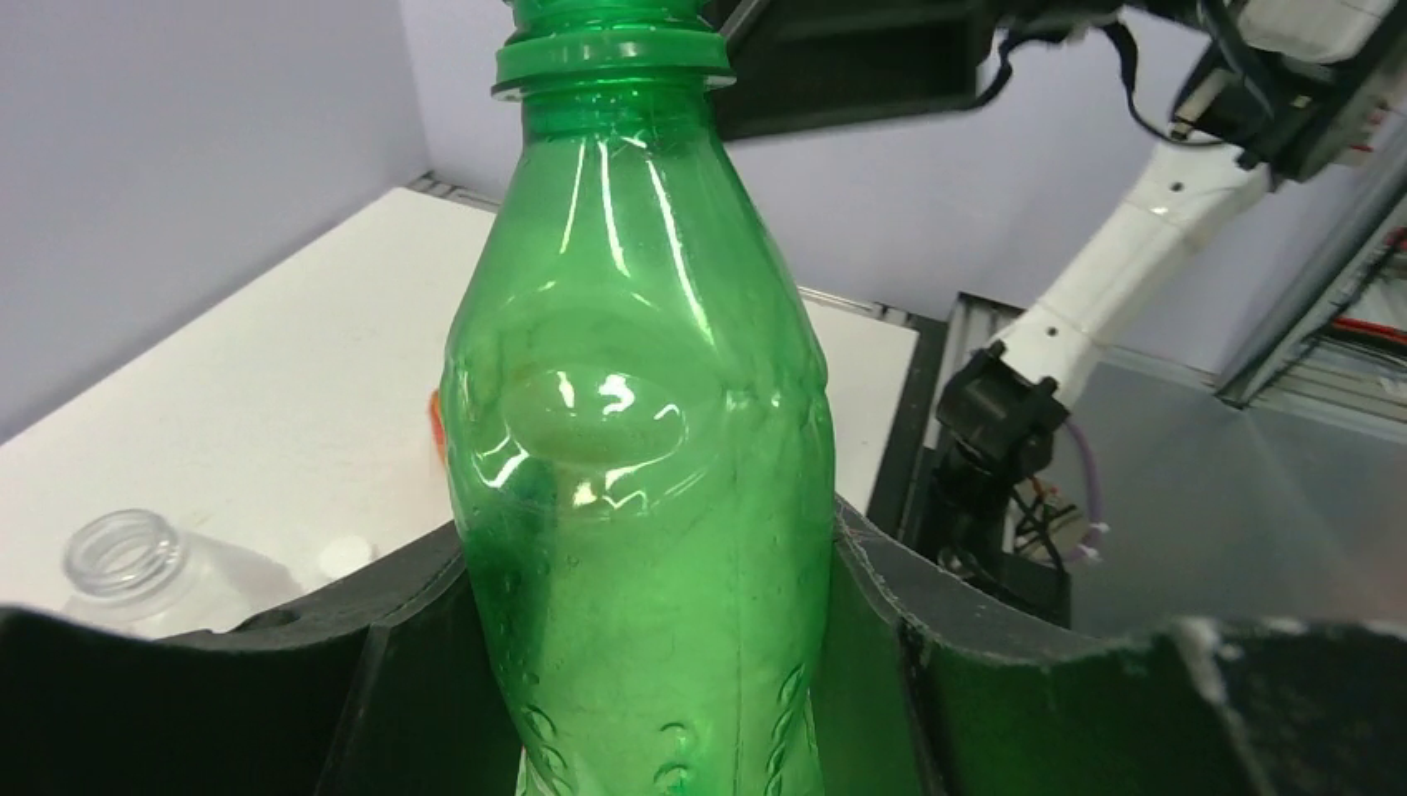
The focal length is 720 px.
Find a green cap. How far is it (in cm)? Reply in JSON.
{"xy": [583, 37], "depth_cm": 7.9}
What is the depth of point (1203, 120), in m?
0.46
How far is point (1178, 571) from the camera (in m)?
0.60
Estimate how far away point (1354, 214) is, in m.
0.63
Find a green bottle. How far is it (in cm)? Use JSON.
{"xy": [632, 390], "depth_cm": 8.0}
